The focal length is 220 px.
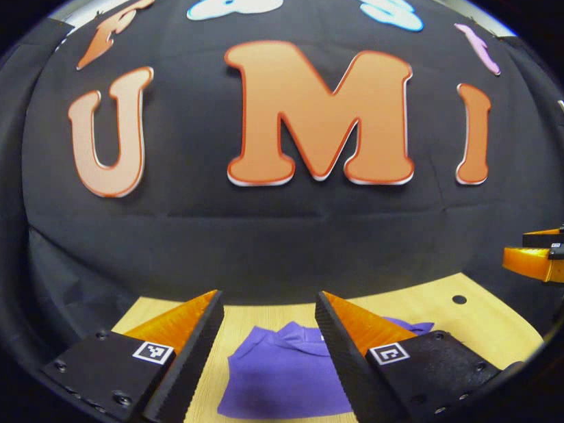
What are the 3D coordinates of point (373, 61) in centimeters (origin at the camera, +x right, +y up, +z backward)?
(19.2, 34.2, -31.6)

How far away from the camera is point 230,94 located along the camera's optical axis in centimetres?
36.9

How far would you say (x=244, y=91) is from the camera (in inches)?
14.24

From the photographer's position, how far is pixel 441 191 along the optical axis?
0.416 m

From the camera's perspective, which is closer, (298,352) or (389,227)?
(298,352)

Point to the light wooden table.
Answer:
(488, 324)

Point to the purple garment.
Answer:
(280, 382)

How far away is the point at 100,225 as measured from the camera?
450 mm

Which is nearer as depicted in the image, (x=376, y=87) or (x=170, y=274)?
(x=376, y=87)

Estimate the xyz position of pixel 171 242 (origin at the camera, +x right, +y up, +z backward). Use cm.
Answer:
(-26.8, -8.7, -48.0)

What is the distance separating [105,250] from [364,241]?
71.6cm

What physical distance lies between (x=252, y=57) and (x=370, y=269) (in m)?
0.648

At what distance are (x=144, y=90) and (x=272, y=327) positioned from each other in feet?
2.269

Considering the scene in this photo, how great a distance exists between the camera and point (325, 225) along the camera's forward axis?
0.482 metres

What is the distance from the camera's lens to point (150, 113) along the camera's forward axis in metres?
0.365

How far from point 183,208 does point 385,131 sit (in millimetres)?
466

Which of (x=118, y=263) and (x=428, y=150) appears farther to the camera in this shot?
(x=118, y=263)

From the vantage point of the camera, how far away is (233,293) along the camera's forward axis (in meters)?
0.551

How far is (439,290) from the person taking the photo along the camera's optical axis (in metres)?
0.516
